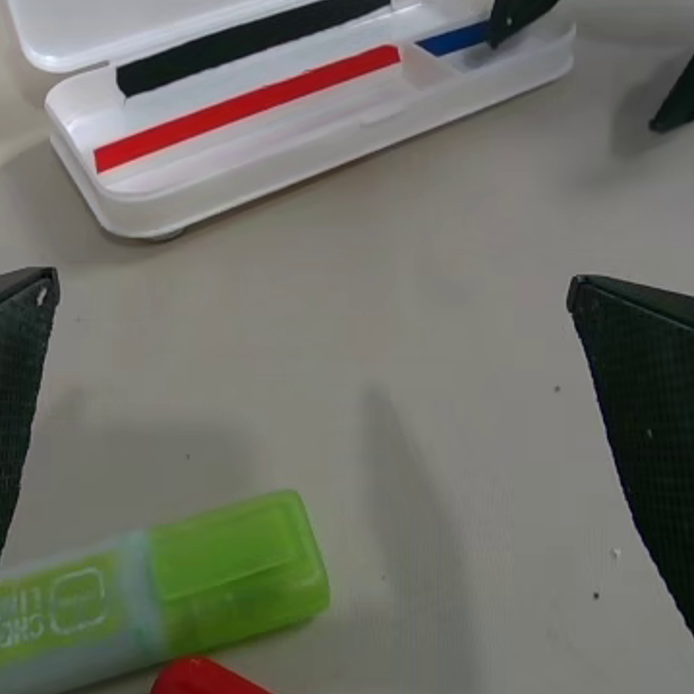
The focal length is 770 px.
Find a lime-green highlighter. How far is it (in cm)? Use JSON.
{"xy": [209, 582], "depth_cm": 16.0}
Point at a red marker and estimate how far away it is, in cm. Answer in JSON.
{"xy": [196, 681], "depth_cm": 14.8}
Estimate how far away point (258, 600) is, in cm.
15.9
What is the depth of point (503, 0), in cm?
29.6
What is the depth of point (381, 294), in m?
0.232
